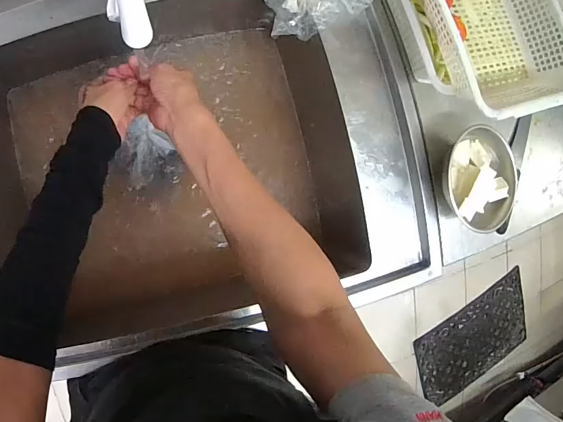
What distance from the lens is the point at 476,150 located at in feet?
2.245

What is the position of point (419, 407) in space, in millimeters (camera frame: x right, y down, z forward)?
(111, 141, 277)

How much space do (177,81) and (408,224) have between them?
45.8 cm

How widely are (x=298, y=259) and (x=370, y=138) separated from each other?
1.181 ft

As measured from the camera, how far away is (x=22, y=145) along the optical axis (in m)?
0.751

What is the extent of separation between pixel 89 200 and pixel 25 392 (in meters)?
0.217

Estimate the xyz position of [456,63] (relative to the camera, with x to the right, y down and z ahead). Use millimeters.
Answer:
(263, -206, 540)

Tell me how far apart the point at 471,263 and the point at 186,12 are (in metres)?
1.628

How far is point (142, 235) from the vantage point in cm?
84.3

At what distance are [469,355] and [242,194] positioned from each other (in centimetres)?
187.4

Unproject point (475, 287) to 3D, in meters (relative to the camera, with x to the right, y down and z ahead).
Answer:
(0.957, 0.344, 1.839)

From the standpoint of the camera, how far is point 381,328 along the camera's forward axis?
5.875 feet

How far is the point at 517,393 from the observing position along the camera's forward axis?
1653 millimetres

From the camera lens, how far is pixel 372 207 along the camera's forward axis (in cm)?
69.4

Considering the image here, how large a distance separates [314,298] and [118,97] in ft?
1.069

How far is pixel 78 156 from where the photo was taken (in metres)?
0.410

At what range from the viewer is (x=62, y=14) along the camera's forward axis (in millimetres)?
564

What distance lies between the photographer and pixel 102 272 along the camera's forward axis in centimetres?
83.8
